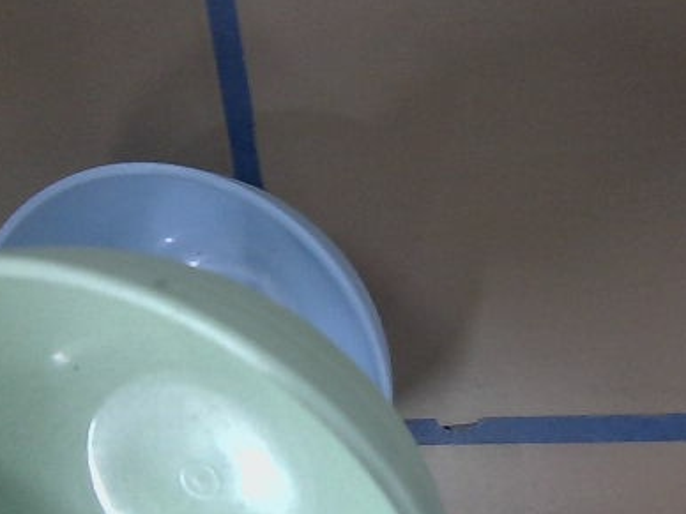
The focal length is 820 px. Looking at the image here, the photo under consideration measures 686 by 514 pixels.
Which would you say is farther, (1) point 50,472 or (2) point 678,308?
(2) point 678,308

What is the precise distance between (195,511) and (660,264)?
155 millimetres

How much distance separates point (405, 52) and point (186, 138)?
80mm

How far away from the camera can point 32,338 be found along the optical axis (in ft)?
0.54

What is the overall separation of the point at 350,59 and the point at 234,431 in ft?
0.43

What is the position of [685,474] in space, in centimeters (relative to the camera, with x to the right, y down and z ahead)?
(11.2, 7.1, 26.1)

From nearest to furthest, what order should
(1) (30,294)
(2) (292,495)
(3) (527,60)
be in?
(1) (30,294), (2) (292,495), (3) (527,60)

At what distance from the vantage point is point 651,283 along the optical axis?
25.1 centimetres

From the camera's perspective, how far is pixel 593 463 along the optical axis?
26.9 centimetres

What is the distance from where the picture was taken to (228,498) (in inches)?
7.32

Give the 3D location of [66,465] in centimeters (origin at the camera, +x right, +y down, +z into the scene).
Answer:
(-6.1, 4.6, 18.5)

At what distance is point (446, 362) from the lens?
0.28 meters

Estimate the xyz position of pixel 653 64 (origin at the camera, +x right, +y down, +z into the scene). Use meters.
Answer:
(0.090, -0.056, 0.238)

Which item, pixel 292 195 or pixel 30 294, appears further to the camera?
pixel 292 195

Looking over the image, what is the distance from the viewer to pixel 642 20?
23.6 centimetres

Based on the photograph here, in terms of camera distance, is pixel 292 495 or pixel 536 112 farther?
pixel 536 112

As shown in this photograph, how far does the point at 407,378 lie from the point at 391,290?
0.03 meters

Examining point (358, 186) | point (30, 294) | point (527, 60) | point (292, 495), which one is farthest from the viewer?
point (358, 186)

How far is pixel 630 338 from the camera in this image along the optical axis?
10.09 inches

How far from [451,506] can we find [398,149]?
12.6 cm

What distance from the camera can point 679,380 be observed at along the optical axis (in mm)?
255

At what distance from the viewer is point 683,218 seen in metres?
0.24

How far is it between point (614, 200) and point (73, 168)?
0.606ft
